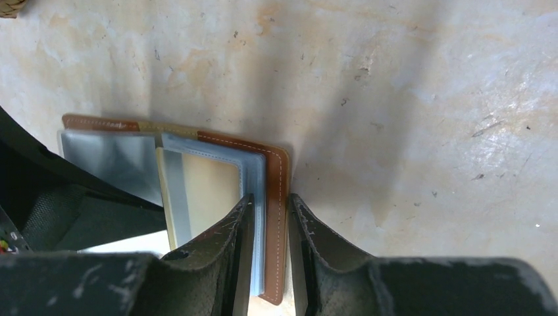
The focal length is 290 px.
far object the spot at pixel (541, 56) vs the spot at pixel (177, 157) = spot at pixel (177, 157)
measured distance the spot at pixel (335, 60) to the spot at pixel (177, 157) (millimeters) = 100
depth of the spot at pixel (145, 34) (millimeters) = 158
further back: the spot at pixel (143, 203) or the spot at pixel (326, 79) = spot at pixel (143, 203)
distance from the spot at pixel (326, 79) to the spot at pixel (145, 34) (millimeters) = 108
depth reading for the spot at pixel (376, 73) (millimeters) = 114
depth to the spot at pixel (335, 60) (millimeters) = 119
